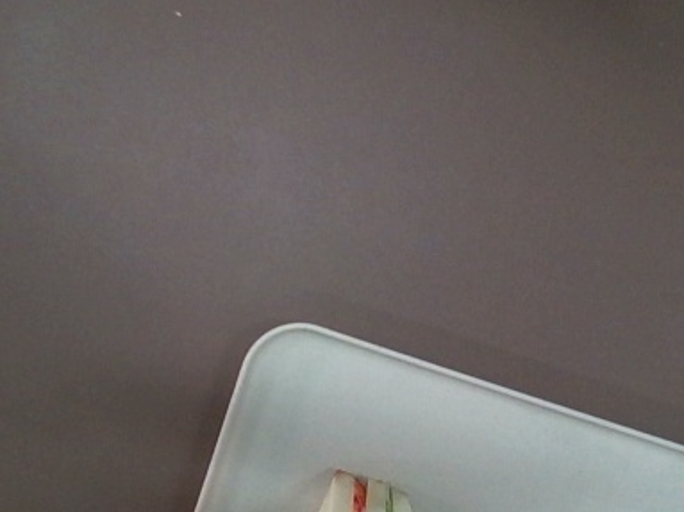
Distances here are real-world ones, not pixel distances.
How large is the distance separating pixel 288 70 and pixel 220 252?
11.3 centimetres

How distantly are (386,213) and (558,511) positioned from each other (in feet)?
0.66

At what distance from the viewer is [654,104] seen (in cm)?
42.1

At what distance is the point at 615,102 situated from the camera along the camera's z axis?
420 millimetres

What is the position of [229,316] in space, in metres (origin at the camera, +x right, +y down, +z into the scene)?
(-0.066, 0.036, 0.399)

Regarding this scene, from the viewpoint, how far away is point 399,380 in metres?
0.40

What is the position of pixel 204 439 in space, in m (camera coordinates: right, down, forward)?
(-0.080, 0.108, 0.394)

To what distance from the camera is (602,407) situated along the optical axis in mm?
410

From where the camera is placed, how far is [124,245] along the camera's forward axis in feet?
1.30

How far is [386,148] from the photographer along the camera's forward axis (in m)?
0.41

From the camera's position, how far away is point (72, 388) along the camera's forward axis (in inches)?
15.36

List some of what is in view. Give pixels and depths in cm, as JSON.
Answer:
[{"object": "tray", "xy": [574, 478], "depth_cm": 40.5}]

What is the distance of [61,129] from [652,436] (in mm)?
387

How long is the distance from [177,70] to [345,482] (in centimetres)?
25.8

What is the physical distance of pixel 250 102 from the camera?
1.331ft

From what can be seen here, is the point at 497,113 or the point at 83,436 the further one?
the point at 497,113
